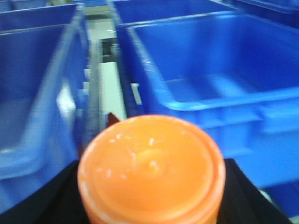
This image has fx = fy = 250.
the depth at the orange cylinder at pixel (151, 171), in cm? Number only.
8.4
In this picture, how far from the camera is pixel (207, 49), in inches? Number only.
26.5
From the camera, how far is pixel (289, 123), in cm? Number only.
28.7
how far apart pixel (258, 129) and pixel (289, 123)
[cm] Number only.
3.3
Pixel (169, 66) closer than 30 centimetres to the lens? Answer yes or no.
No.
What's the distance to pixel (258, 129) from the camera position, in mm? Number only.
297
